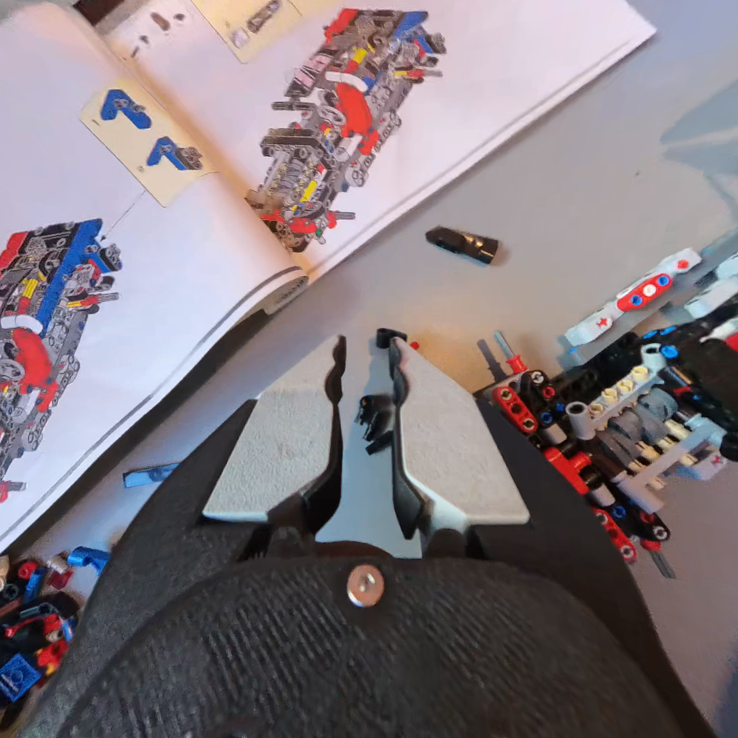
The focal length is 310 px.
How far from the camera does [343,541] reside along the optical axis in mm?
159

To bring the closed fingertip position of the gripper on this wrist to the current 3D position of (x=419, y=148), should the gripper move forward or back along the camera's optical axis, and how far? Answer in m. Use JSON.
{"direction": "forward", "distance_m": 0.020}

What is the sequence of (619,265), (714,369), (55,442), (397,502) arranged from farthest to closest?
(619,265) → (55,442) → (714,369) → (397,502)

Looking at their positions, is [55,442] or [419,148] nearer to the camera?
[55,442]

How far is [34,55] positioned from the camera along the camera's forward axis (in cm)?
15.3

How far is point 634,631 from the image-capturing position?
0.158 feet

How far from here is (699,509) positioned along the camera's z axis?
0.16m

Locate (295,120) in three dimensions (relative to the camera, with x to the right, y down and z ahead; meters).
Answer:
(-0.041, -0.139, 0.173)

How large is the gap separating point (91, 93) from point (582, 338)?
0.27m

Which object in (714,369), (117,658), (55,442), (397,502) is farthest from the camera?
(55,442)

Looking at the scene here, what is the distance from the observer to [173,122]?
155 millimetres

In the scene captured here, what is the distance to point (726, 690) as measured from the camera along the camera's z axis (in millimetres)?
149

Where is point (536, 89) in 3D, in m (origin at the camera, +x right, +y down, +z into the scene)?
(0.094, -0.157, 0.175)

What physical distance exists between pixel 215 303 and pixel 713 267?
244mm

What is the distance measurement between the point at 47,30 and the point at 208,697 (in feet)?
0.90

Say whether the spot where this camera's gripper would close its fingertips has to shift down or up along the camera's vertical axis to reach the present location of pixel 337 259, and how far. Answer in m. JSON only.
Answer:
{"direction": "up", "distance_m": 0.044}

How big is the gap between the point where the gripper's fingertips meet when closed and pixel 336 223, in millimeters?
69

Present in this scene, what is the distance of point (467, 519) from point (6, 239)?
246mm

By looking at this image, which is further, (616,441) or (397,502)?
(616,441)

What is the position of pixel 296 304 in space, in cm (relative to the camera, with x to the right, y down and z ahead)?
(-4.0, -3.6, 17.0)

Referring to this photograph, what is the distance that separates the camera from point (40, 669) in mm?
149

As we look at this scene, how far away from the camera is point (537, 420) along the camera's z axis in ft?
0.45

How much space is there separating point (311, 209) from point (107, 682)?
183 millimetres

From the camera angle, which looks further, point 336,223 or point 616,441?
point 336,223

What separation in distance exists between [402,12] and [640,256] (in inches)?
7.64

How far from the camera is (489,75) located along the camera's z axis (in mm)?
176

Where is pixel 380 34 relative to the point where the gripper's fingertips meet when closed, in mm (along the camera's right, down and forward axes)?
(7, -177, 26)
